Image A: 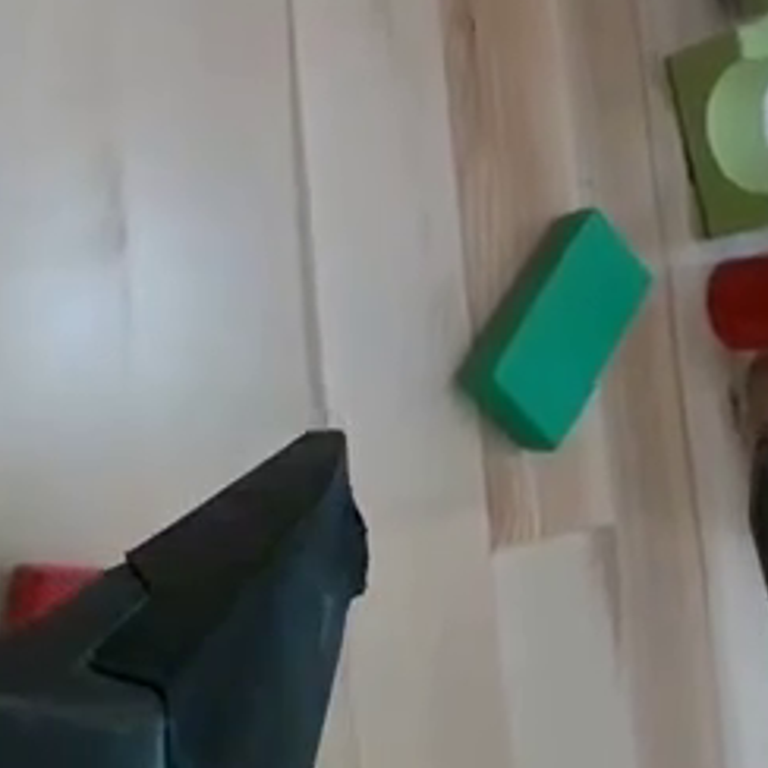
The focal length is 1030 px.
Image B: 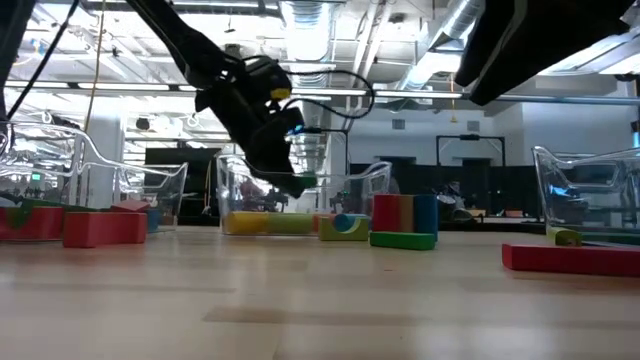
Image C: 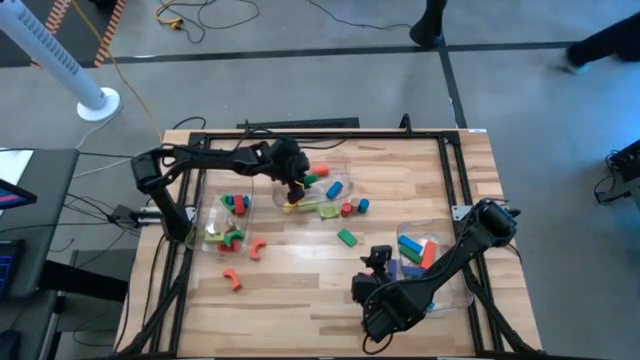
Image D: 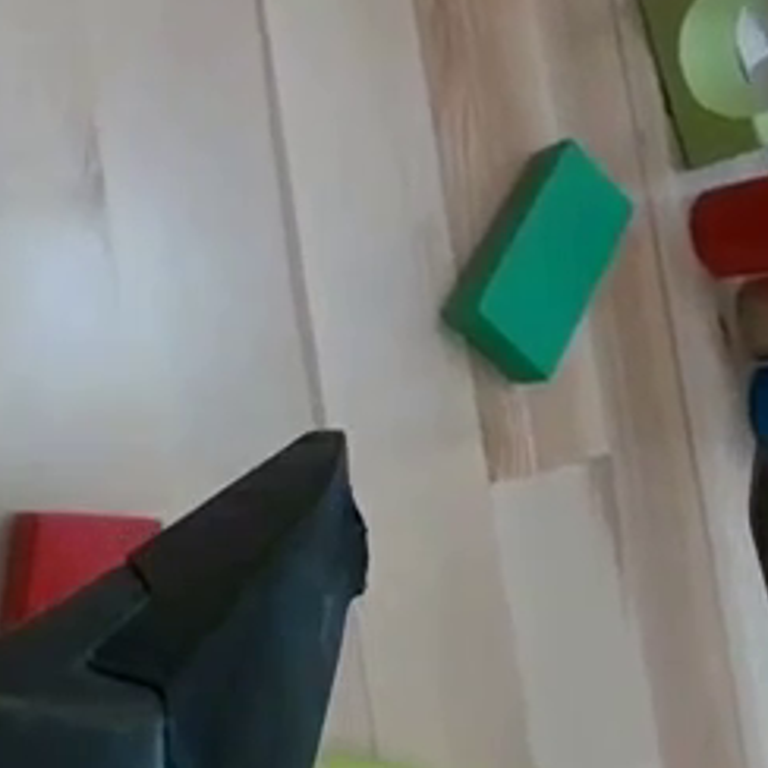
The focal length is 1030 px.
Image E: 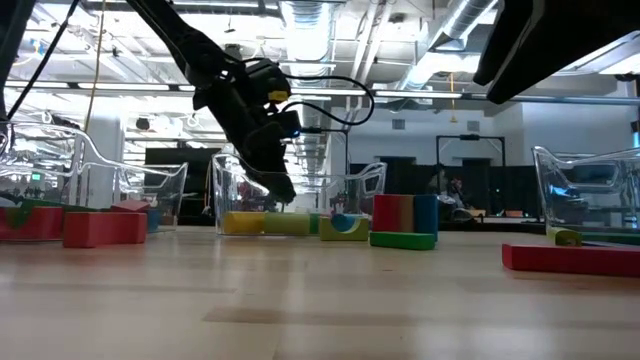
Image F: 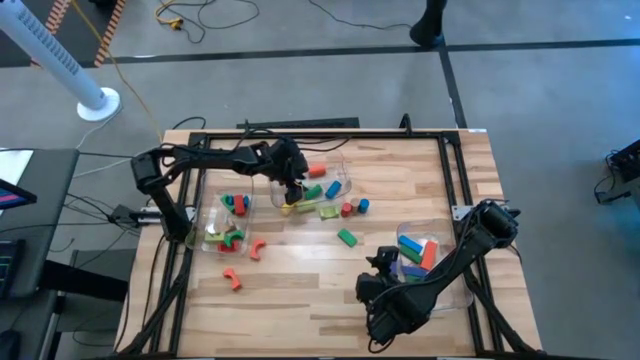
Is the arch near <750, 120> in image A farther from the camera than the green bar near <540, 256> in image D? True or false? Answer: True.
